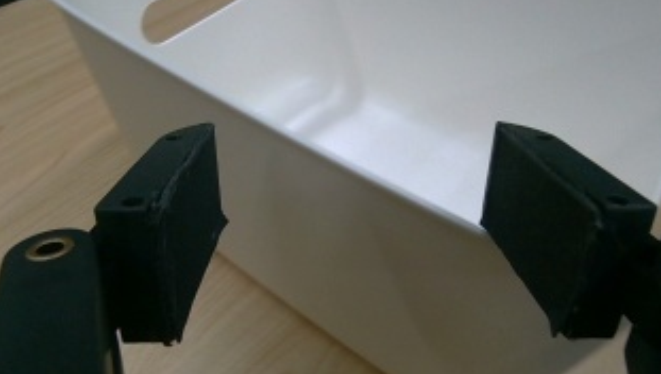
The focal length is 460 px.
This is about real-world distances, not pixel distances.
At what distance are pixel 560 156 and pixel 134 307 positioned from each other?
0.081 m

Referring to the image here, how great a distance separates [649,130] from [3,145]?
0.414 m

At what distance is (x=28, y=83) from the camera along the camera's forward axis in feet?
1.222

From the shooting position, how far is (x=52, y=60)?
395mm

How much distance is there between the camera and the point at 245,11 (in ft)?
1.021

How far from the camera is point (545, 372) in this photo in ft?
0.508

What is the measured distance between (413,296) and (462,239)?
0.052m

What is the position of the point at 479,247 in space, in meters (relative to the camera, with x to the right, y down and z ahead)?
(0.035, 0.014, 0.110)

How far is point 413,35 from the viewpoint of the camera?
1.037ft

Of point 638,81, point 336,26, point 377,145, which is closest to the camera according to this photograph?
point 638,81

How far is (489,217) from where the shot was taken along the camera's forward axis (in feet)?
0.340

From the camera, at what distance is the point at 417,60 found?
0.323m

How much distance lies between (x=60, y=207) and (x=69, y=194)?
0.011m

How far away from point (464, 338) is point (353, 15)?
253 mm

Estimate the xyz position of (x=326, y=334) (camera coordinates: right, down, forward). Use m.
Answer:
(-0.002, 0.076, 0.240)

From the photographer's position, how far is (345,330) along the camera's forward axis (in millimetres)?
217

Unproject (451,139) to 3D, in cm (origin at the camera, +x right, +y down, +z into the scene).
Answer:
(8.4, -3.3, 32.0)

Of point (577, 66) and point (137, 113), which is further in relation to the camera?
point (577, 66)

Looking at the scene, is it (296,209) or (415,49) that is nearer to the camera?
(296,209)

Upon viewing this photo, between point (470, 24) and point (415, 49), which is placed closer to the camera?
point (470, 24)

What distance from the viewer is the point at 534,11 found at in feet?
0.872

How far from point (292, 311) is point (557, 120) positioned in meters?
0.195

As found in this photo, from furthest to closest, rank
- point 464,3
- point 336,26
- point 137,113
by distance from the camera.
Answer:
point 336,26 → point 464,3 → point 137,113
